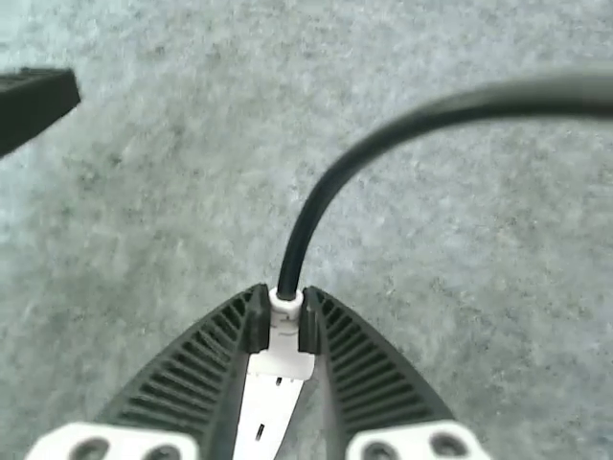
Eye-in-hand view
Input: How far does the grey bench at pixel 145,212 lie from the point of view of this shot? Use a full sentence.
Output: From the viewpoint of this photo, the grey bench at pixel 145,212 is 20.7 cm away.
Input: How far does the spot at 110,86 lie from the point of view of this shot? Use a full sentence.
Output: From the viewpoint of this photo, the spot at 110,86 is 22.5 cm away.
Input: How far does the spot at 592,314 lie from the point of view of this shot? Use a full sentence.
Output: From the viewpoint of this photo, the spot at 592,314 is 19.3 cm away.
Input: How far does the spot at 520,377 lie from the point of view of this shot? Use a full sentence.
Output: From the viewpoint of this photo, the spot at 520,377 is 18.7 cm away.
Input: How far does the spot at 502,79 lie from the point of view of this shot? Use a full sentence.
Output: From the viewpoint of this photo, the spot at 502,79 is 22.4 cm away.
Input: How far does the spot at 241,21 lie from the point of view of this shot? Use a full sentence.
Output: From the viewpoint of this photo, the spot at 241,21 is 23.4 cm away.
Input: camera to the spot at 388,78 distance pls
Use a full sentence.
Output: The estimated depth of the spot at 388,78 from the camera is 22.5 cm.
